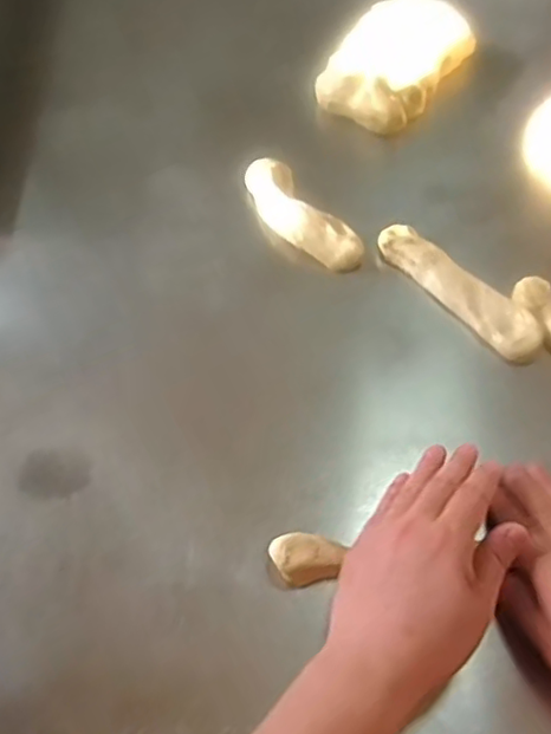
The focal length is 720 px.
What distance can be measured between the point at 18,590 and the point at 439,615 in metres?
0.284

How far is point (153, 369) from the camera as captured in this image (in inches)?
22.99

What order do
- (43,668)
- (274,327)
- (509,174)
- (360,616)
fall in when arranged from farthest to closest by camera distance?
(509,174) > (274,327) > (43,668) > (360,616)

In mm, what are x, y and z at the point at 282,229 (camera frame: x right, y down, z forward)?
(8, -122, 643)

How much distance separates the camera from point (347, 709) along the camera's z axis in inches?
14.51

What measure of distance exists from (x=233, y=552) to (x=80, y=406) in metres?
0.165

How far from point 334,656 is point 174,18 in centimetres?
69.8

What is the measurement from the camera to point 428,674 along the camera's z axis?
38.2cm

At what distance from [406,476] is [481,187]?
1.122ft

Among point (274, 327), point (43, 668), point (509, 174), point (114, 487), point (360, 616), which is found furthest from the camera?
point (509, 174)

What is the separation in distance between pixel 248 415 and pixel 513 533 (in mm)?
225

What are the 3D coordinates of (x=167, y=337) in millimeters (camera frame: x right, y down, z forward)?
(-85, -24, 599)

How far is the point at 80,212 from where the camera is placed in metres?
0.663

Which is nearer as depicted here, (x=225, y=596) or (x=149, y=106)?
(x=225, y=596)

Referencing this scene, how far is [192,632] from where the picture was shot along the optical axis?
48.2cm

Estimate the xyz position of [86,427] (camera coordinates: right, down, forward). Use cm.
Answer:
(-13.8, 4.6, 56.2)

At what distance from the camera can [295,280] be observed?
63.1 centimetres

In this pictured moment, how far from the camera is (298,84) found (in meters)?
0.743

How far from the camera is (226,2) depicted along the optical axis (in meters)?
0.816

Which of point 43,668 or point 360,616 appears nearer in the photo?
point 360,616

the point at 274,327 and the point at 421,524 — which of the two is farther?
the point at 274,327

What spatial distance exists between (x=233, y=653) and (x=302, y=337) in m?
0.254

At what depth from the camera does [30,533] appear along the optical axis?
20.65 inches
